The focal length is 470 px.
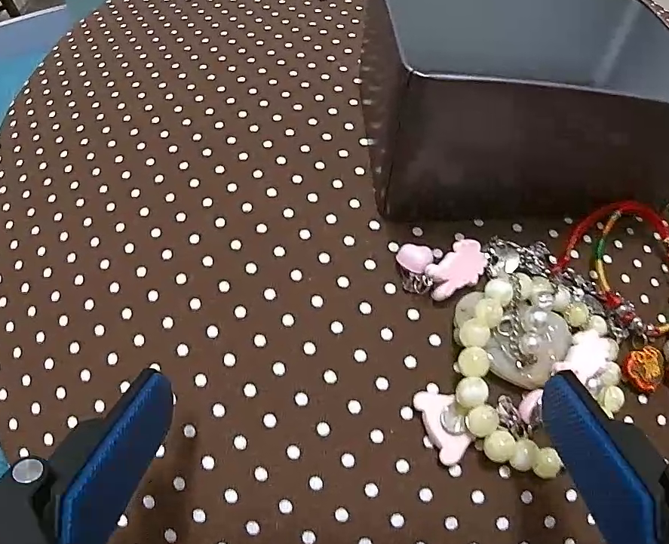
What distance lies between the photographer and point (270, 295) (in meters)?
0.158

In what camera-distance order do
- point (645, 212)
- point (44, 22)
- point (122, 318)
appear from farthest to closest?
1. point (44, 22)
2. point (645, 212)
3. point (122, 318)

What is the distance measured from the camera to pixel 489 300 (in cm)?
14.1

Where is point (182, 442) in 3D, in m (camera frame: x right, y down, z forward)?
(-0.047, 0.053, 0.132)

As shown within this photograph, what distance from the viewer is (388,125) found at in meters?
0.146

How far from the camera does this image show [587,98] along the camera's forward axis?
0.400 feet

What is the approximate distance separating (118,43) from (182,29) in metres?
0.041

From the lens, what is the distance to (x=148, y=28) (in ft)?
0.793

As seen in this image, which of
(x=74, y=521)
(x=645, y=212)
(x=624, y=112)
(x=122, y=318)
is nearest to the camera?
(x=74, y=521)

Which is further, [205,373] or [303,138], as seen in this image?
[303,138]

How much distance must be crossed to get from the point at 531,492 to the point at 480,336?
0.054 metres

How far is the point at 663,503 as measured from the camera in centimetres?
5.8

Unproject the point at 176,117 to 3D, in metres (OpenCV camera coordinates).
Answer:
(-0.075, -0.071, 0.200)

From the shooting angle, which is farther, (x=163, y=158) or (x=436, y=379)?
(x=163, y=158)

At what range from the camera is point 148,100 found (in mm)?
206

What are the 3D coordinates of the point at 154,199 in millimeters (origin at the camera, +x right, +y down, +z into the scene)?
(-73, -28, 176)

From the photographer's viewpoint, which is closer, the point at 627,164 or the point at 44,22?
the point at 627,164

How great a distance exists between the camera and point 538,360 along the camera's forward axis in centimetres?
13.7

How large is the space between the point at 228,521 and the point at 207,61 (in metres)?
0.214

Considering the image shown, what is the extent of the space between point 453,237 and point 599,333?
0.066 metres

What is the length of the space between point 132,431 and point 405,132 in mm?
113

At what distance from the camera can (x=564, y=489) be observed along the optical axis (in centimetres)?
12.5

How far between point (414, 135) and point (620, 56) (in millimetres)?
159
